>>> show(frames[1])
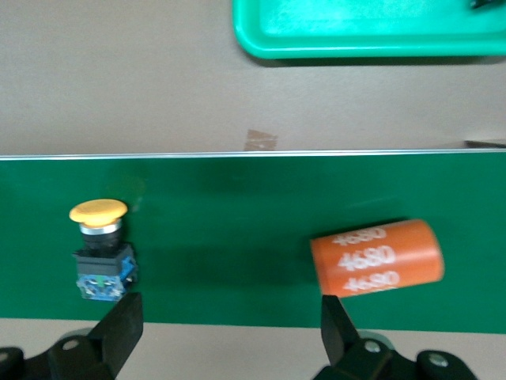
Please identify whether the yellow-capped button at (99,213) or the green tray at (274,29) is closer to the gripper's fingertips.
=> The yellow-capped button
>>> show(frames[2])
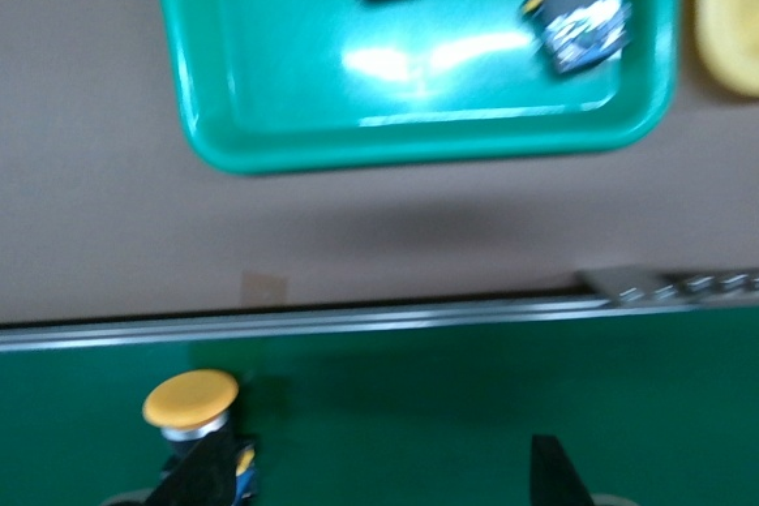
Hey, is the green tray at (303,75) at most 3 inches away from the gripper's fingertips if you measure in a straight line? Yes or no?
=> No
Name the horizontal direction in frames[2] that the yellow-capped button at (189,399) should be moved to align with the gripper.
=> Right
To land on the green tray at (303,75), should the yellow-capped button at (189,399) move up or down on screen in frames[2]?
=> Up
